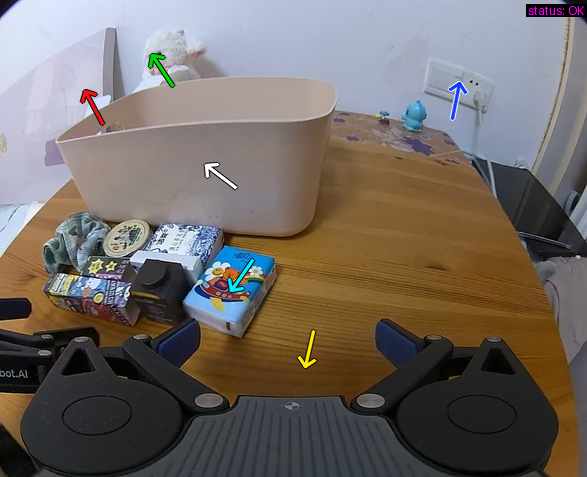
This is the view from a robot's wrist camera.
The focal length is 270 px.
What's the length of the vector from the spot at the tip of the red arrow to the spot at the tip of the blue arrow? Around 93.9cm, point to point.
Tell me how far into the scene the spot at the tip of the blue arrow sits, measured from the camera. Approximately 43.8cm.
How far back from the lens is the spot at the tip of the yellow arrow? Close to 17.5cm.
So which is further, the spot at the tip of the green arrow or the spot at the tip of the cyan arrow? The farther one is the spot at the tip of the green arrow.
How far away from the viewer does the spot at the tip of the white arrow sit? Roughly 19.8cm from the viewpoint.
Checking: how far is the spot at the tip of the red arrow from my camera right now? Its depth is about 48.1cm.
